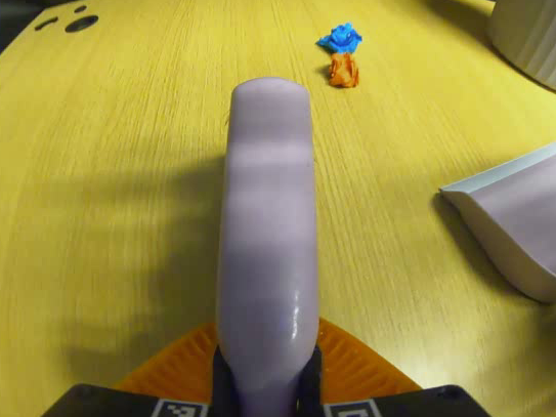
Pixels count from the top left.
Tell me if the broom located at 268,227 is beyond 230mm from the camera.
No.
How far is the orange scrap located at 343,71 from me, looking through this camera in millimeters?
Roughly 270mm.
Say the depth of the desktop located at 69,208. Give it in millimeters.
Roughly 207mm.
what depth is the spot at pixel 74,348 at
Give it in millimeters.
Roughly 163mm.
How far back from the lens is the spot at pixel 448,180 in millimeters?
Roughly 235mm.
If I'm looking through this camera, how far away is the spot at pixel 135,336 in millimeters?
Roughly 173mm.
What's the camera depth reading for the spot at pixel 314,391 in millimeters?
Roughly 89mm.
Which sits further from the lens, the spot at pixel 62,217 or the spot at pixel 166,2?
The spot at pixel 166,2.
